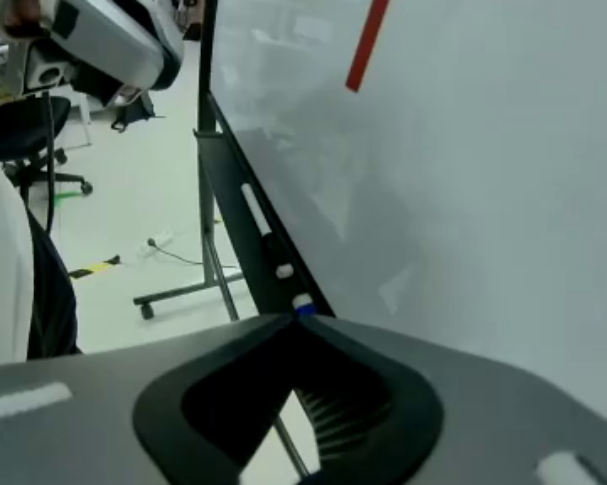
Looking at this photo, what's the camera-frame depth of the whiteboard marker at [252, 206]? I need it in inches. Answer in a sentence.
In this image, the depth of the whiteboard marker at [252, 206] is roughly 9 in.
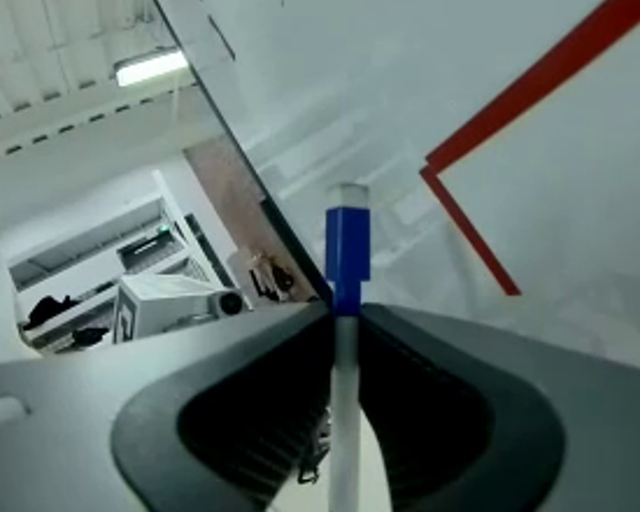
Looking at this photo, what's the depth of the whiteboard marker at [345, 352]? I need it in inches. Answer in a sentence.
In this image, the depth of the whiteboard marker at [345, 352] is roughly 5 in.
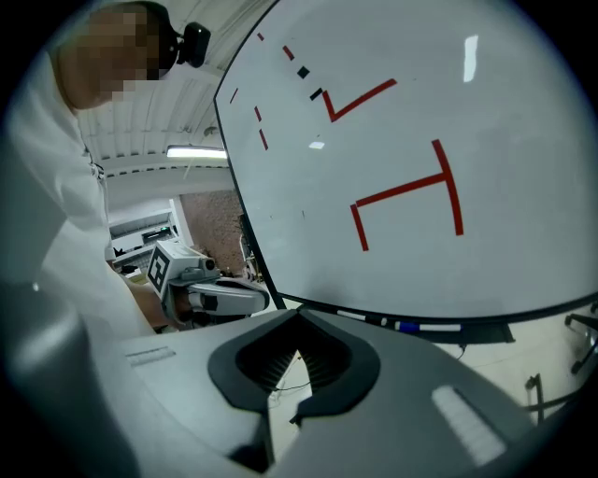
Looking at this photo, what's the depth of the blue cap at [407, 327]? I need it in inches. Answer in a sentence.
In this image, the depth of the blue cap at [407, 327] is roughly 7 in.
